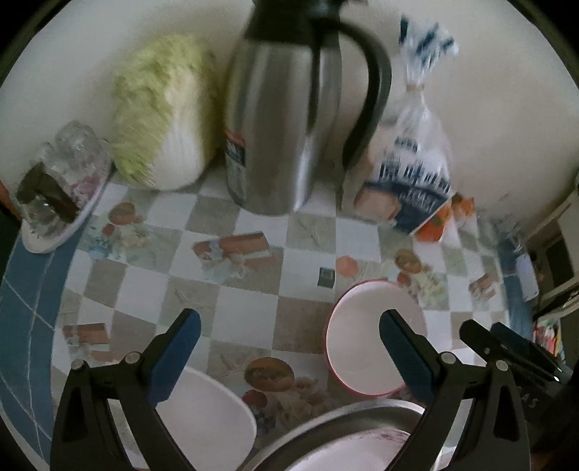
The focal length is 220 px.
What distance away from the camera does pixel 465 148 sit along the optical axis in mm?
268

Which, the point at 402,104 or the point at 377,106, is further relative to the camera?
the point at 402,104

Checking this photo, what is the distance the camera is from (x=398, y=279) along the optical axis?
282mm

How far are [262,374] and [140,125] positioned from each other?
29.0 cm

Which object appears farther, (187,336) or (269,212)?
(269,212)

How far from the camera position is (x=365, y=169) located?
238 millimetres

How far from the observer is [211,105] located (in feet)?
0.65

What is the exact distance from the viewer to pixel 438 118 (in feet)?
0.79

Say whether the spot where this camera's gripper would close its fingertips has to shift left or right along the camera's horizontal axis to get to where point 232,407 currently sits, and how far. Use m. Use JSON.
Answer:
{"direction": "left", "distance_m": 0.046}

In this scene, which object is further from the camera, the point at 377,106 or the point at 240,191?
the point at 240,191

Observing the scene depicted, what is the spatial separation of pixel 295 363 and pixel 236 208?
213mm

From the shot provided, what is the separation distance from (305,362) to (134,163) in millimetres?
302

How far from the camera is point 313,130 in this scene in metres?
0.20

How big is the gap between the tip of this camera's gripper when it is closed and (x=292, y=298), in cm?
12.4

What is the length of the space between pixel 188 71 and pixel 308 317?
290mm

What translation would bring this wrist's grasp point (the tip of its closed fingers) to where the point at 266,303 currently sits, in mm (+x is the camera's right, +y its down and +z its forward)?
(-25, 26, 115)

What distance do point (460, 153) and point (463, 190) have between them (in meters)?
0.11

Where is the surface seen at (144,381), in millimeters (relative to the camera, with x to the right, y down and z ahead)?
(-50, 46, 54)

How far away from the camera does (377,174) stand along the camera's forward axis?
0.761ft

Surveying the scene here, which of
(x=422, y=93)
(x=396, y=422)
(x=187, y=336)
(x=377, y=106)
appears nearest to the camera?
(x=187, y=336)

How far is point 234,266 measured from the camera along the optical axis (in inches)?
10.19

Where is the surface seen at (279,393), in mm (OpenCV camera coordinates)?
(-10, 155, 203)

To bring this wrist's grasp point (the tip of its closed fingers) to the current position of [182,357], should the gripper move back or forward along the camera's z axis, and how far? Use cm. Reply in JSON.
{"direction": "back", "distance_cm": 4.9}

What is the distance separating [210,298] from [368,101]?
246mm

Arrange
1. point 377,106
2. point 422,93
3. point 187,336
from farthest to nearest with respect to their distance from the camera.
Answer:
1. point 422,93
2. point 377,106
3. point 187,336

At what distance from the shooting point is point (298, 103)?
0.561 feet

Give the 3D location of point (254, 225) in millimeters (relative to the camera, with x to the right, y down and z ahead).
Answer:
(-45, -31, 289)
